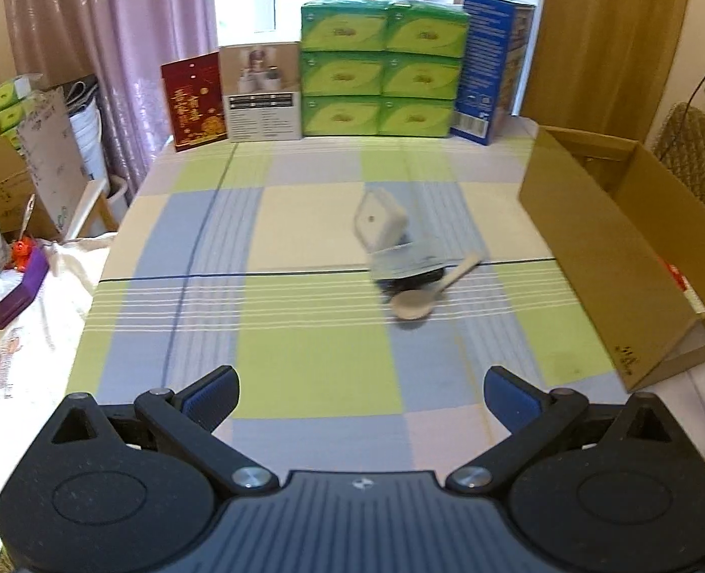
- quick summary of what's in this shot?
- A black gripper with blue pads faces a table with a checked cloth, holding a wooden spoon, a small white rounded item, an open cardboard box and stacked green packs at the back.
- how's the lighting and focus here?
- Bright daylight from the window at the back, with the image a bit soft.
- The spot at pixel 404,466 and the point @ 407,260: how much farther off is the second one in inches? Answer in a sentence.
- The point @ 407,260 sits deeper in the scene than the spot at pixel 404,466, by 5.3 inches.
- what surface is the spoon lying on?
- a table with a checked cloth
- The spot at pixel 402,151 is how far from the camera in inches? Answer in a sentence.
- From the lens, the spot at pixel 402,151 is about 23.6 inches away.
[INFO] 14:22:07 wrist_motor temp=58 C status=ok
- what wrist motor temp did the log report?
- 58 C
